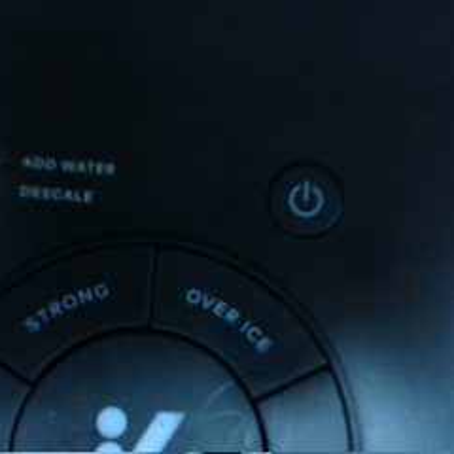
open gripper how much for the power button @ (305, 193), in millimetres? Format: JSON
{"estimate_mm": 11}
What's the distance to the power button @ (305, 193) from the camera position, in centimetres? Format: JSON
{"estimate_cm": 9.4}
